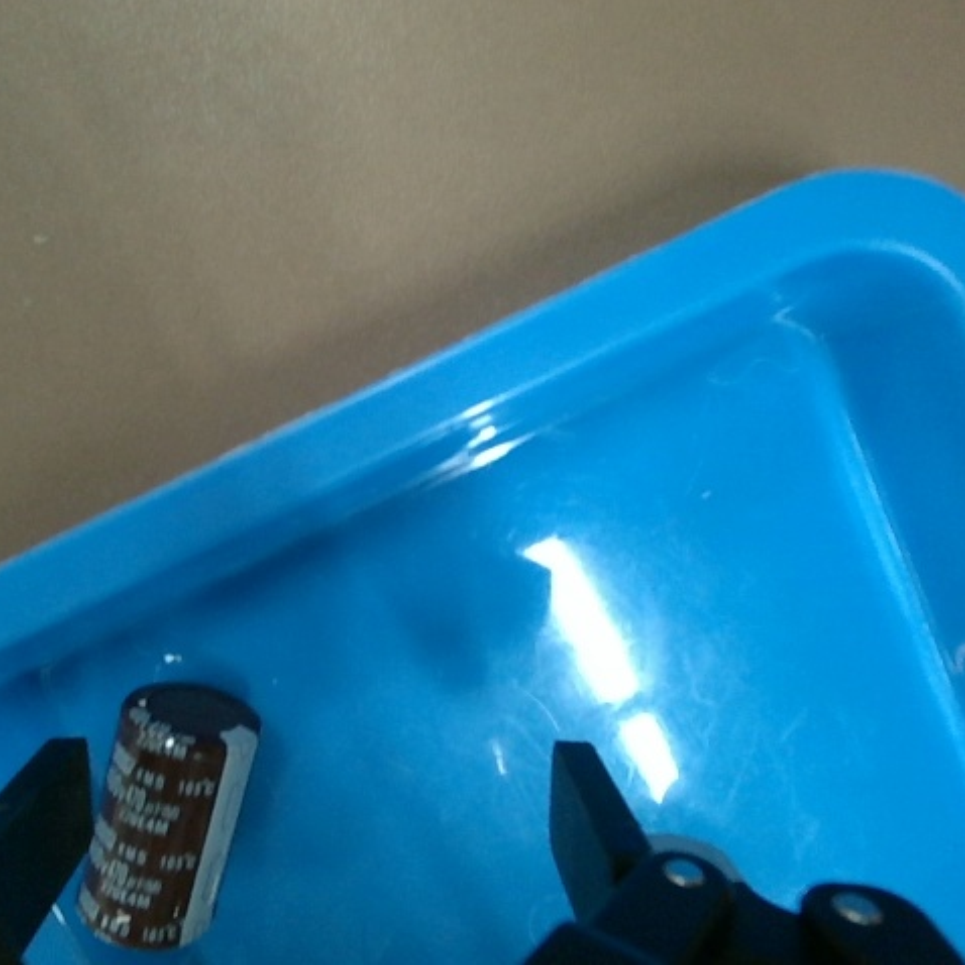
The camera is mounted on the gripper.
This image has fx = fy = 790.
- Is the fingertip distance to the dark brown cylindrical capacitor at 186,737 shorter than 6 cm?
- yes
